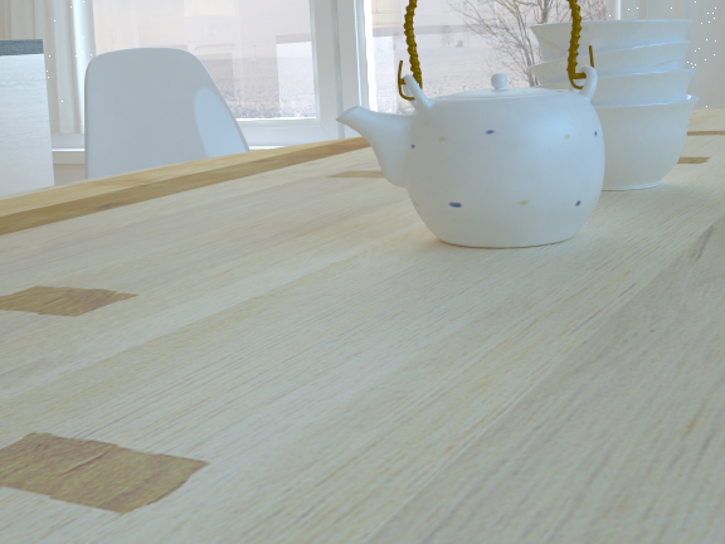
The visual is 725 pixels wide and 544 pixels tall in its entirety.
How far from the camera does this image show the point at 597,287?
675mm

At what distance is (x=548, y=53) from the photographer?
41.8 inches

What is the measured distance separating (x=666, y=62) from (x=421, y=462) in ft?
2.35

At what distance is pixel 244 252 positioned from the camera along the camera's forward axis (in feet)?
2.77

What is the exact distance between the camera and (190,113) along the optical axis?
215 cm

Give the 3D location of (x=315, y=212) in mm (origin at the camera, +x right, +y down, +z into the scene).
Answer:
(-44, -55, 1032)

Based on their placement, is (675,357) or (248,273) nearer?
(675,357)

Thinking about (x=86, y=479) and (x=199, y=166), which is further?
(x=199, y=166)

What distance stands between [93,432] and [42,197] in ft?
2.81

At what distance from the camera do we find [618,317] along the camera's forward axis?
0.60 m

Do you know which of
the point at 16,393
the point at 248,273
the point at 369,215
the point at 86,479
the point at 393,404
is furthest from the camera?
the point at 369,215

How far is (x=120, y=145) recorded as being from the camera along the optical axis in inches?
80.1

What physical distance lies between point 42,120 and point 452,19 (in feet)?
4.52

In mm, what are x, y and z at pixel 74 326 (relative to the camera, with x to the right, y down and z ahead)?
(-166, 32, 637)

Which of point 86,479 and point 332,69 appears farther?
point 332,69

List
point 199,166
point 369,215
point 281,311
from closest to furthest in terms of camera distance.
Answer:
point 281,311 < point 369,215 < point 199,166

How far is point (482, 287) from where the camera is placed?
0.69 meters

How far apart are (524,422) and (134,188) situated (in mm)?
921

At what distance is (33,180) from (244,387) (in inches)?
100

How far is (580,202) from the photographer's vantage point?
799 mm

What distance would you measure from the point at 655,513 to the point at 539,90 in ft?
1.62

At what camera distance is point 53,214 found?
3.63ft

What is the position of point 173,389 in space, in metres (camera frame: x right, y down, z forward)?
(-0.09, 0.05, 0.51)
